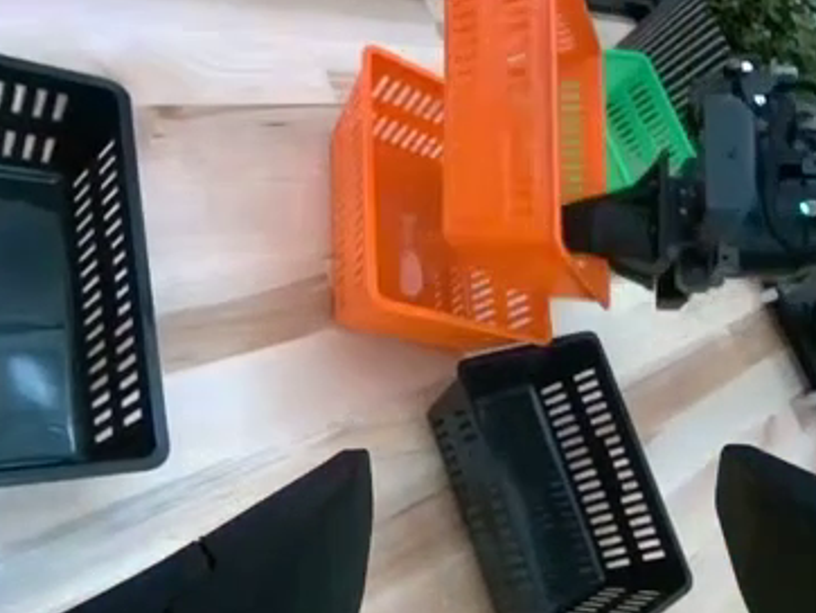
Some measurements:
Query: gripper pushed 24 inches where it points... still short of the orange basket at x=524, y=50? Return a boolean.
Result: false
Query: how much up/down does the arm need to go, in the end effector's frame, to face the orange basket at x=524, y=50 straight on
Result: 2.8 inches up
